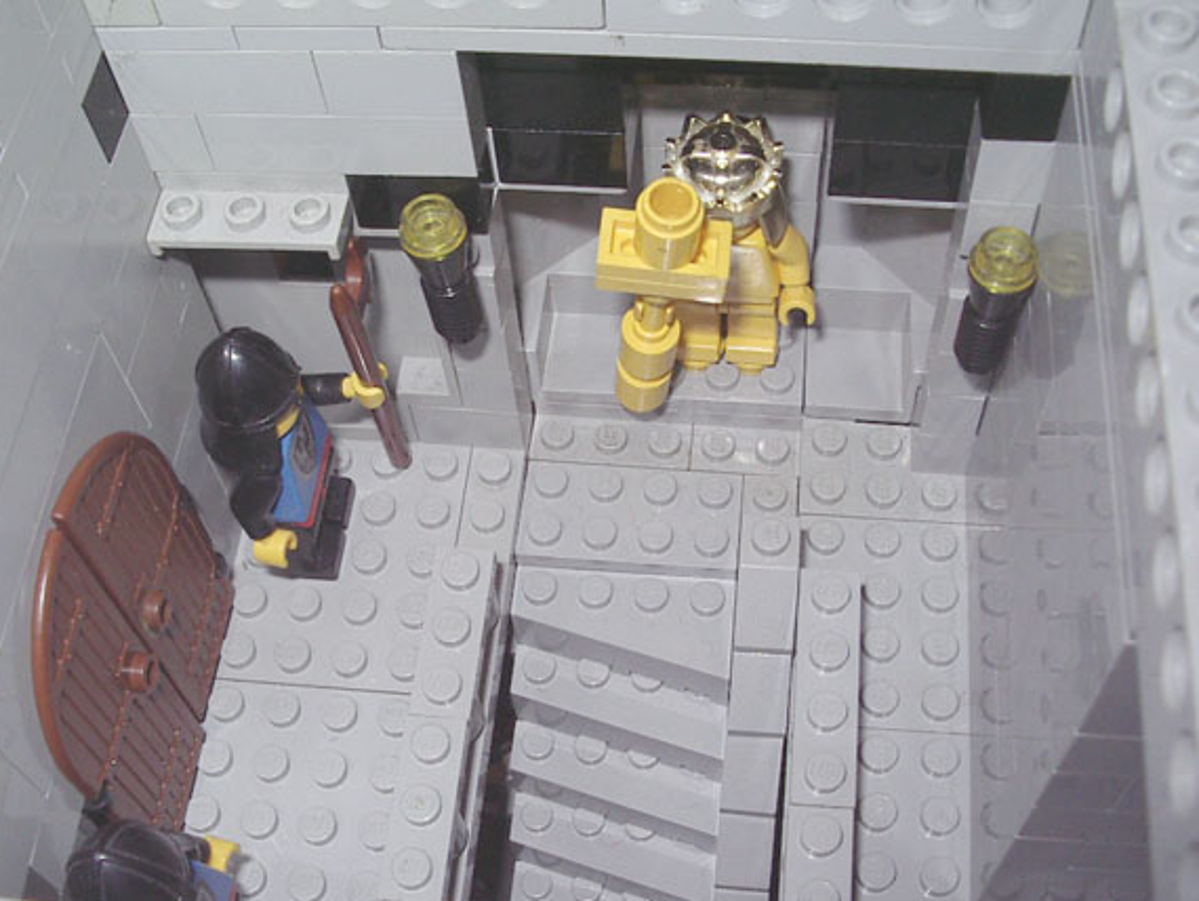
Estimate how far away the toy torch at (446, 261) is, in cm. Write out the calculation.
Edges: (420, 195), (470, 343)
True size ≈ 1.9 cm
Size in pixels = √((470 − 420)² + (343 − 195)²) = 156 px
Focal length ≈ 1480 px
Distance = focal length × true size / size in pixels = 1480 × 1.9 / 156 = 18.0 cm
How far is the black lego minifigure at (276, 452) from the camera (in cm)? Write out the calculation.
Edges: (271, 338), (271, 571)
True size ≈ 3.1 cm
Size in pixels = 571 − 338 = 233 px
Distance = focal length × true size / size in pixels = 1480 × 3.1 / 233 = 19.7 cm
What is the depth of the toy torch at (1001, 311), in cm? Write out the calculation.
Edges: (1010, 226), (984, 378)
True size ≈ 1.8 cm
Size in pixels = √((1010 − 984)² + (378 − 226)²) = 154 px
Distance = focal length × true size / size in pixels = 1480 × 1.8 / 154 = 17.3 cm
